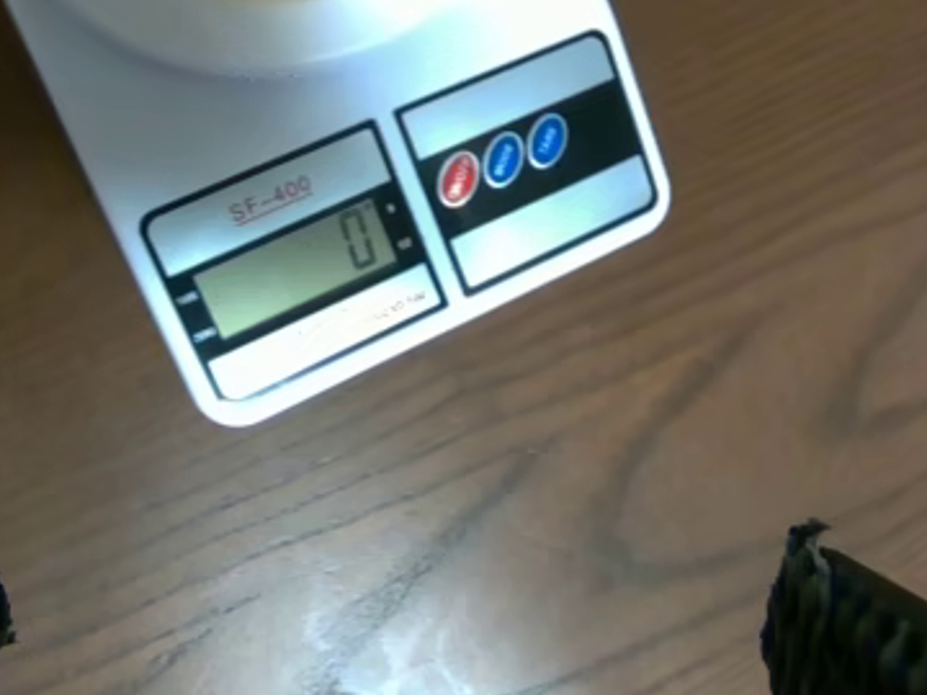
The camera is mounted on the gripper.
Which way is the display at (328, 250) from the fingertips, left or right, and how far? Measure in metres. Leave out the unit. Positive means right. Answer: -0.016
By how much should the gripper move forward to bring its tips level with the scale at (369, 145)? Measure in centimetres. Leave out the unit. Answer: 14.8
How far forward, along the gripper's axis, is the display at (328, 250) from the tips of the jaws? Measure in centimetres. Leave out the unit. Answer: 13.6
